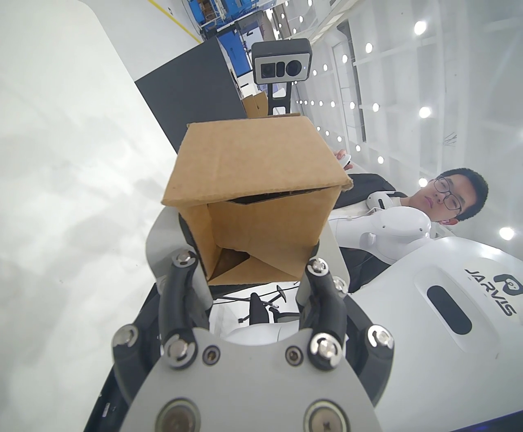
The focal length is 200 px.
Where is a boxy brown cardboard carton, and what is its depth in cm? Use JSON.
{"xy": [255, 189], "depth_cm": 8.3}
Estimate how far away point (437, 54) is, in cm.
318.3
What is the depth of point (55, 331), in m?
0.22
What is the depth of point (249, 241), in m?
0.12
